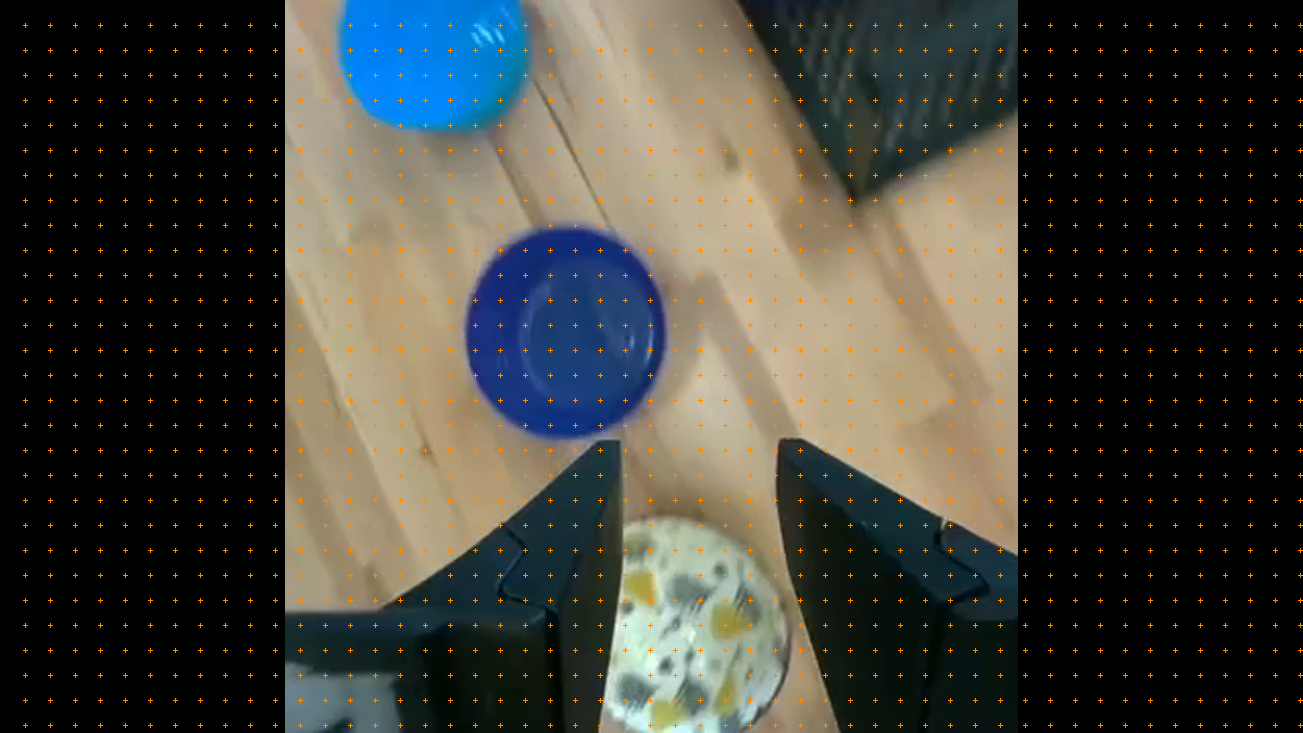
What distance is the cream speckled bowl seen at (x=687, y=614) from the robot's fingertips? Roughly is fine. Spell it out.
thirty centimetres
